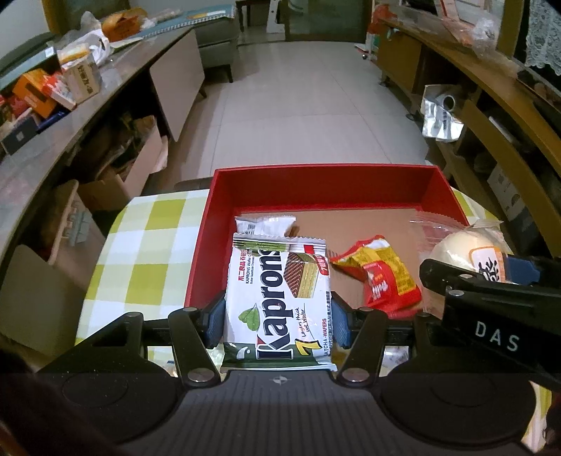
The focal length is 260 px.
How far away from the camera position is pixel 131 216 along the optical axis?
36.7 cm

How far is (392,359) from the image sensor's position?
0.224 meters

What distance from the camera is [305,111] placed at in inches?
39.91

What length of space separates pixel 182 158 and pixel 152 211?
1.939 ft

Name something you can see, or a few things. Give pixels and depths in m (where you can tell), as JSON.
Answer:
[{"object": "red rectangular cardboard box", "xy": [207, 245], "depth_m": 0.256}, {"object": "clear wrapper", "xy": [459, 245]}, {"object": "white plastic snack packet", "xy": [265, 224], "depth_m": 0.303}]

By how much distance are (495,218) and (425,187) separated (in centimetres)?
20.4

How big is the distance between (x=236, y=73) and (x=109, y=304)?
1513mm

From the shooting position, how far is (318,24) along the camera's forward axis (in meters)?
1.757

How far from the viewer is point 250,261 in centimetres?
14.8

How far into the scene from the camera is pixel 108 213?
0.548 metres

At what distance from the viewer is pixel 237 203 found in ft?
1.127

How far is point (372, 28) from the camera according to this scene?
113.5cm

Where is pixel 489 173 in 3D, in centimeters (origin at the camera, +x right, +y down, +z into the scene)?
(60.5, -18.1, 56.2)

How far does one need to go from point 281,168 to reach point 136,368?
0.894ft

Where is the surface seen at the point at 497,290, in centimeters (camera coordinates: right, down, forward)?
(8.8, 2.2, 7.7)

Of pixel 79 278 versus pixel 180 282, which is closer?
pixel 180 282

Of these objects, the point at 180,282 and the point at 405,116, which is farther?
the point at 405,116

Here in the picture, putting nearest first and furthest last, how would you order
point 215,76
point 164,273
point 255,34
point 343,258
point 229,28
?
point 343,258
point 164,273
point 229,28
point 215,76
point 255,34
